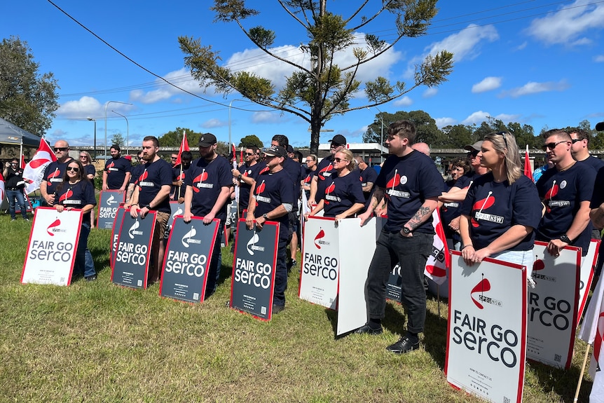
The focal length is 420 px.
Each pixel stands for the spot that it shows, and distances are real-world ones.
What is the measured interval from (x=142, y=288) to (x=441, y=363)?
13.2 ft

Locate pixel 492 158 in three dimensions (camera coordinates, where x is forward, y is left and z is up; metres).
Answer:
(3.35, -1.51, 0.34)

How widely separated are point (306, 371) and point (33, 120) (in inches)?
1813

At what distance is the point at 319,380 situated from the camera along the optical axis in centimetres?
353

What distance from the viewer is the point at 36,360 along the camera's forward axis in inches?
147

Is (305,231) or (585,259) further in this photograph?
(305,231)

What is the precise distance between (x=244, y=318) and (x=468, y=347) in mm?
2513

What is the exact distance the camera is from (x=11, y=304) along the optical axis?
5074 mm

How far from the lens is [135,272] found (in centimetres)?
591

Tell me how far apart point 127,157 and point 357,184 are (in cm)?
817

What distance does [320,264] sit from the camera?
5527 mm

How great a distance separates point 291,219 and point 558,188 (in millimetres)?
4240

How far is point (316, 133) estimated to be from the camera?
13.0 meters

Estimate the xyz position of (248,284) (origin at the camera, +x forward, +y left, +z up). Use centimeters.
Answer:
(509, 65, -100)

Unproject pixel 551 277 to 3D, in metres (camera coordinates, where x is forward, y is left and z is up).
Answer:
(3.86, -2.28, -0.70)

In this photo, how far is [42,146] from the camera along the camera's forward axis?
12.1m

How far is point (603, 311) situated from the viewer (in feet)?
9.80

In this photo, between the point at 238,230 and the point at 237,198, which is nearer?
the point at 238,230

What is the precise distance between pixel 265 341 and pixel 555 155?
3.43 meters

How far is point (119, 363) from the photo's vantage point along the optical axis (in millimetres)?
3732

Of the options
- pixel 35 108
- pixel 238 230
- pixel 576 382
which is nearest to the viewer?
pixel 576 382

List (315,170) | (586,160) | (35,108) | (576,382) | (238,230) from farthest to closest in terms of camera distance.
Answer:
1. (35,108)
2. (315,170)
3. (238,230)
4. (586,160)
5. (576,382)

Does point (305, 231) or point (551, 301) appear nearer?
point (551, 301)
